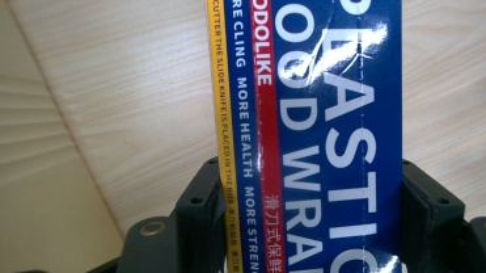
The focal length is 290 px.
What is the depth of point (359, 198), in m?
0.083
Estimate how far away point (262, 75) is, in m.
0.077
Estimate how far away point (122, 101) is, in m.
0.215
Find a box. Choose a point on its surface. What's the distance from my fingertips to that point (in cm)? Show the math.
Where the fingertips would meet: pixel (302, 176), depth ≈ 11.4 cm
Box: pixel (305, 55), depth ≈ 7.7 cm
Forward = object depth − fingertip depth = 7.7 − 11.4 = -3.7 cm
Right of the fingertips ≈ -0.2 cm
Down from the fingertips ≈ -3.5 cm
Straight-line distance = √(forward² + right² + down²) = √((-3.7)² + (-0.2)² + (-3.5)²) = 5.1 cm
